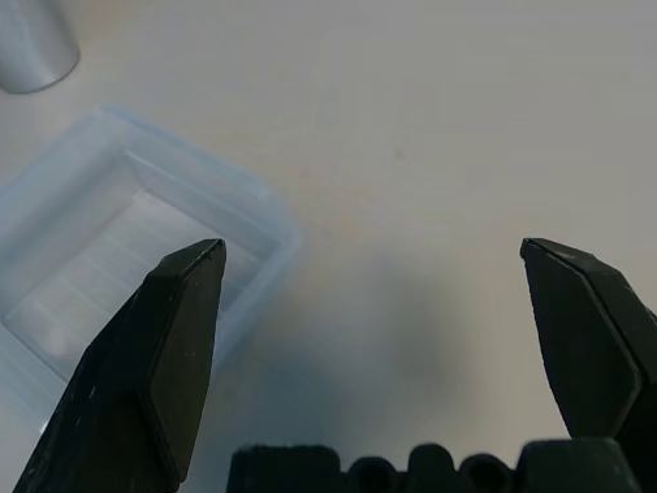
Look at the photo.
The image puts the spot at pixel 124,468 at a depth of 0.07 m.
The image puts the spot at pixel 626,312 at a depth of 0.09 m.
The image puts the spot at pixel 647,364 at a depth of 0.08 m.
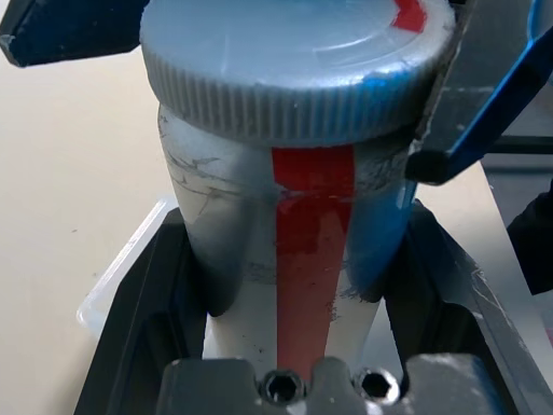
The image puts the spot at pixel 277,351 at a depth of 0.11 m.
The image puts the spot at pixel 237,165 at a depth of 0.07 m.
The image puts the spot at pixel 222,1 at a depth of 0.08 m.
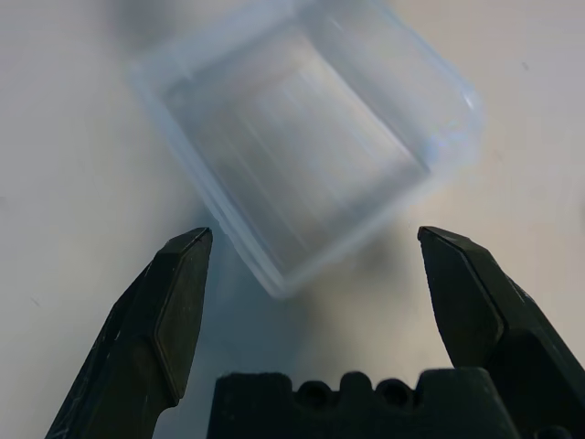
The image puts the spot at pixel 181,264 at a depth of 0.10 m.
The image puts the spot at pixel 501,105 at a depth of 0.16 m.
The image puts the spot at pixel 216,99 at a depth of 0.17 m.
